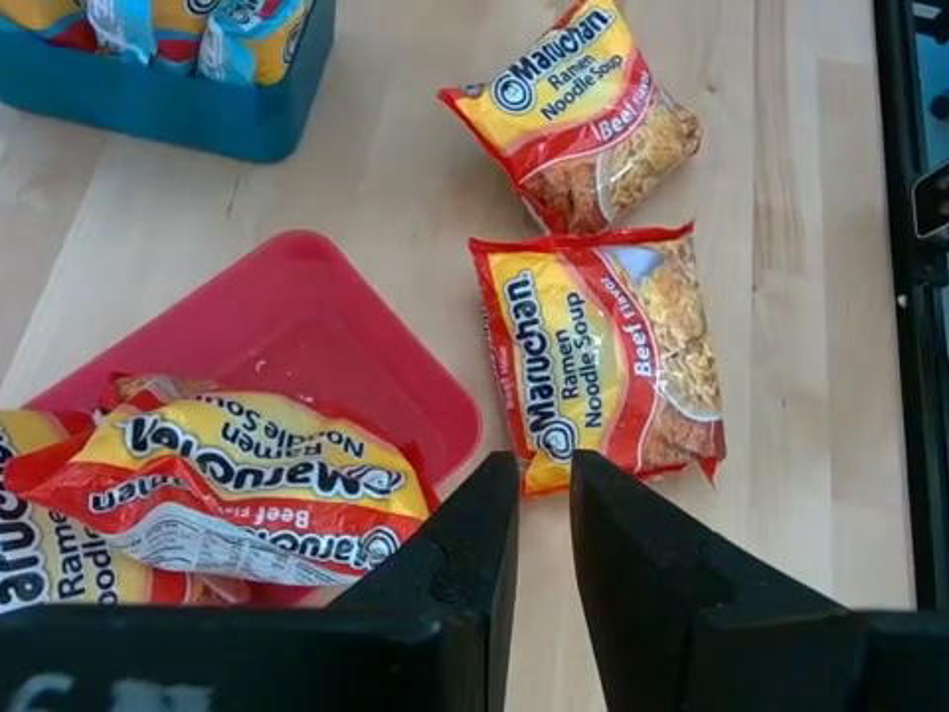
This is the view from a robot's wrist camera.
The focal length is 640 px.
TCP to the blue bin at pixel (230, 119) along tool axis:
247 mm.
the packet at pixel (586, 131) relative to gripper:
45 mm right, then 55 mm up, then 264 mm forward.
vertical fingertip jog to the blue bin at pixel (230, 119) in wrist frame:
61 mm up.
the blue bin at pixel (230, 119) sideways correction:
137 mm left.
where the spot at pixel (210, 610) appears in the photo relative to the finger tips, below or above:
Below.
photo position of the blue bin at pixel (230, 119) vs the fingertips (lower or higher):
Higher.
